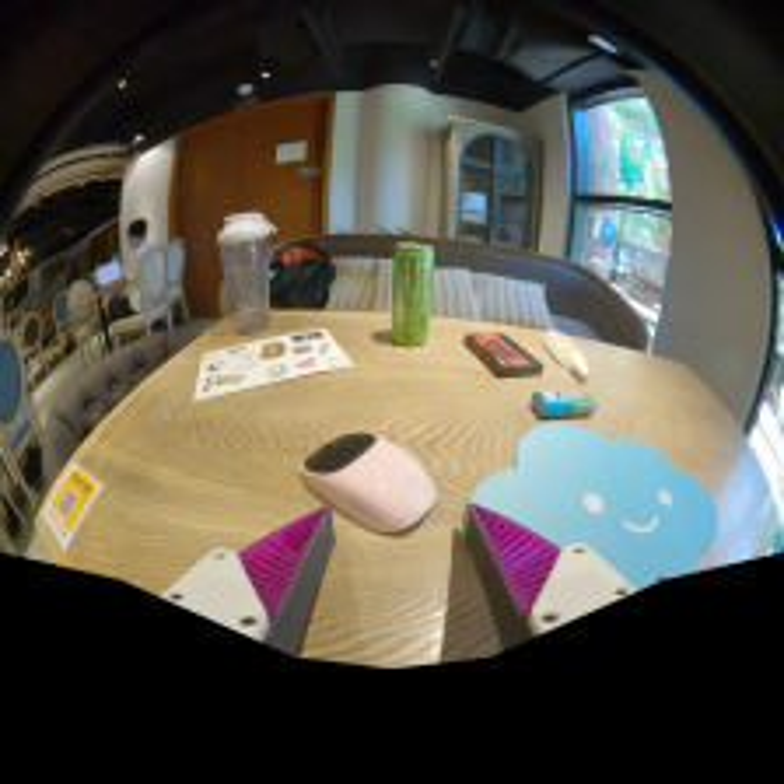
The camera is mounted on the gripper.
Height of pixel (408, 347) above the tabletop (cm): 0.0
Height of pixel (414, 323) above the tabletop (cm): 3.9
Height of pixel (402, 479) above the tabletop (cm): 2.7
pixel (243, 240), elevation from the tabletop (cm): 17.1
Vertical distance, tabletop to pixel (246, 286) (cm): 9.1
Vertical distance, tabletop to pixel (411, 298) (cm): 7.7
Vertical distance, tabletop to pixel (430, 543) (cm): 0.0
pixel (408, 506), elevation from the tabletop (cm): 1.9
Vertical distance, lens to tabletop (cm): 18.6
